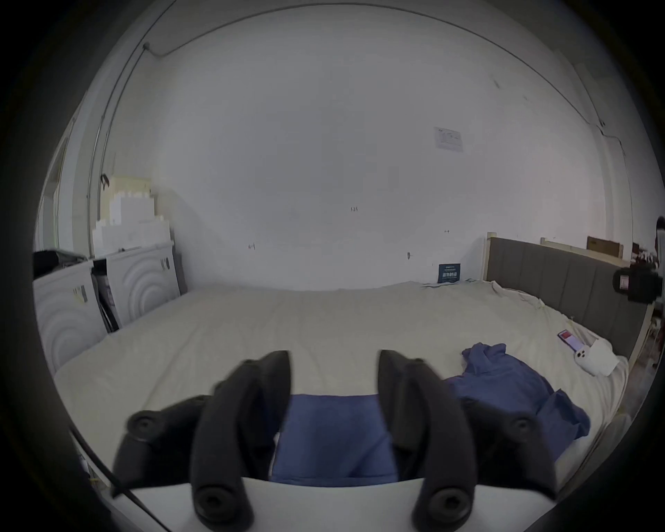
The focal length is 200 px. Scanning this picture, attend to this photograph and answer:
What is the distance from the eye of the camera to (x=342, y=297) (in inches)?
38.73

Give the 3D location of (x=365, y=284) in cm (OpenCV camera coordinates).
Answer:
(19.7, 10.8, 119.6)

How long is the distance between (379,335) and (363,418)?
32.8cm

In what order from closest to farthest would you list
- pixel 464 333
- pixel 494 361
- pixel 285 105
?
pixel 494 361
pixel 464 333
pixel 285 105

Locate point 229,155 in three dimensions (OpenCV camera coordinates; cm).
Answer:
(-67.7, -73.0, 103.9)

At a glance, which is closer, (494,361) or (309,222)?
(494,361)

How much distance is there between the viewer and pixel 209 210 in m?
1.12

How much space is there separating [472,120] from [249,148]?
1590 mm

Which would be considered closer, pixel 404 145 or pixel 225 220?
pixel 404 145

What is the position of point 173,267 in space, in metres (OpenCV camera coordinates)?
(-1.097, 0.006, 1.062)

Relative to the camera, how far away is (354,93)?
3.068 feet

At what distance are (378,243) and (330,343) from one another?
72.8 cm

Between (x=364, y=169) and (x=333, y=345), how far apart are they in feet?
3.17

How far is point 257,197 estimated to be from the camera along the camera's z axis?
1103 millimetres

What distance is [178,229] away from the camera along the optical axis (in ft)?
3.77

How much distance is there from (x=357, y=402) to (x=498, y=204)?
1.54 m

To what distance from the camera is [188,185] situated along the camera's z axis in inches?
42.50

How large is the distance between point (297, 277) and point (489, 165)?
62.33 inches

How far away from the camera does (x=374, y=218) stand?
1117 mm

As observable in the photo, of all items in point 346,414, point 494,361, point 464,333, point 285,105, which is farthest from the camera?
point 285,105

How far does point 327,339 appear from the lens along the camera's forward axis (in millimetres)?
615

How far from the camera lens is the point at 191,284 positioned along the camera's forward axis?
1.23 metres
